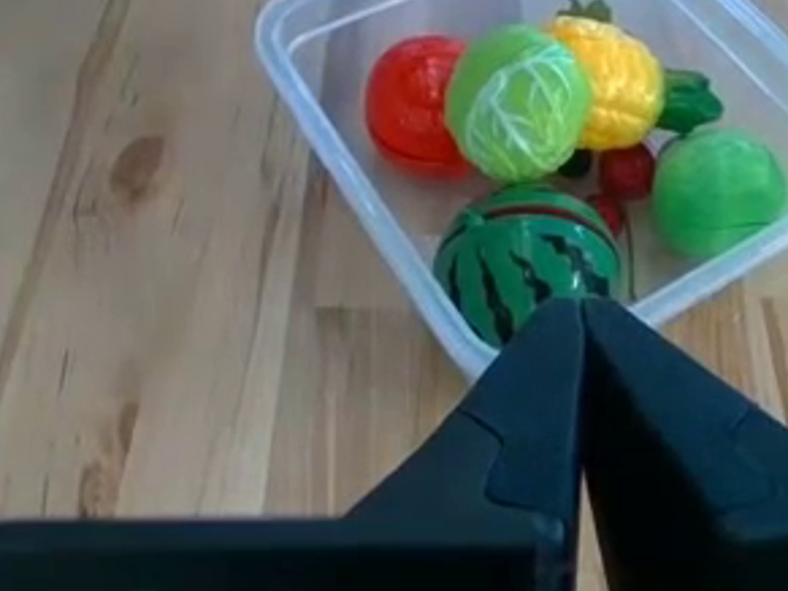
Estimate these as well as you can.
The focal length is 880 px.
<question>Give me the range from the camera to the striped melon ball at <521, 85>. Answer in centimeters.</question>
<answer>Maybe 28.4cm.</answer>
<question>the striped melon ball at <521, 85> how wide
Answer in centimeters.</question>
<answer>Something like 4.7cm.</answer>
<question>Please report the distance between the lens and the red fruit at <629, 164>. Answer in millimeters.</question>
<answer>Roughly 360mm from the viewpoint.</answer>
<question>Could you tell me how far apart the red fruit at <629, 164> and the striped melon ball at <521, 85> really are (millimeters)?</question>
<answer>92mm</answer>
